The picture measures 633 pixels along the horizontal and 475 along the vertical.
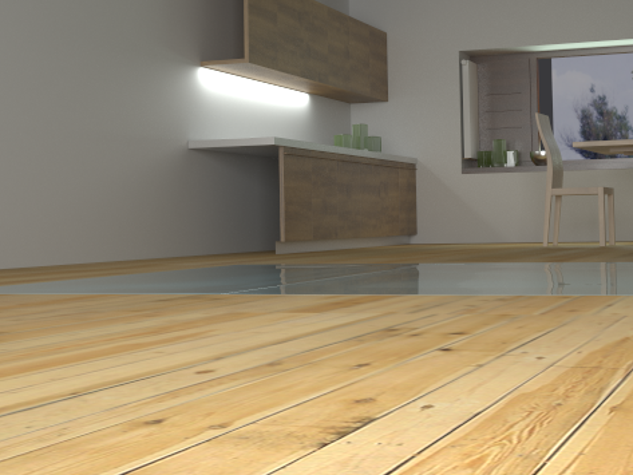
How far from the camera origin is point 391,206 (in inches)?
409

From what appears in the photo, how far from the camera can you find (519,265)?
17.6ft

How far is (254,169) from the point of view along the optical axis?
9.28m

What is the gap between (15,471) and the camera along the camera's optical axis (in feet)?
3.44

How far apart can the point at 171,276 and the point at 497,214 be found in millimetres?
6251

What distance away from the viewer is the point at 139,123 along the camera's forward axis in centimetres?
767

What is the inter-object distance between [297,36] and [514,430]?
26.7ft

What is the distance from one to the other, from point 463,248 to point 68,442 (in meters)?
7.89

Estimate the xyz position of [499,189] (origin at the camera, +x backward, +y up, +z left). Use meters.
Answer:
(-10.78, 0.44, -1.68)

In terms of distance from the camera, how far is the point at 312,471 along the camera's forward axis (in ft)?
3.33

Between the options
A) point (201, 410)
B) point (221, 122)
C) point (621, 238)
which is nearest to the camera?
point (201, 410)

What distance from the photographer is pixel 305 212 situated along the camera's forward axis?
858cm

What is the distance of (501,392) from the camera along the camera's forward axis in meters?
1.44

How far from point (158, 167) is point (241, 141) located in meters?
0.61

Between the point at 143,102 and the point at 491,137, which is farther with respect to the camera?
the point at 491,137

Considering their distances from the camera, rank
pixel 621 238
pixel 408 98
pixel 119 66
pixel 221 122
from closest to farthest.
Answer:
pixel 119 66, pixel 221 122, pixel 621 238, pixel 408 98

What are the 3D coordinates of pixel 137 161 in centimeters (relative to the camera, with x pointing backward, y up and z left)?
(-763, 49, 115)

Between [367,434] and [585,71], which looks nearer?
[367,434]

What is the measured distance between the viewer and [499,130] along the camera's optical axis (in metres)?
11.1

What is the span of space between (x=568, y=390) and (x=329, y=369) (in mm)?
384

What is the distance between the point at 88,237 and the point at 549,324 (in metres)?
5.11

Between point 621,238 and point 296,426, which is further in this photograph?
point 621,238

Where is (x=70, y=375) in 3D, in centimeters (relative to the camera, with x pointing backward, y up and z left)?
(-172, -19, 35)
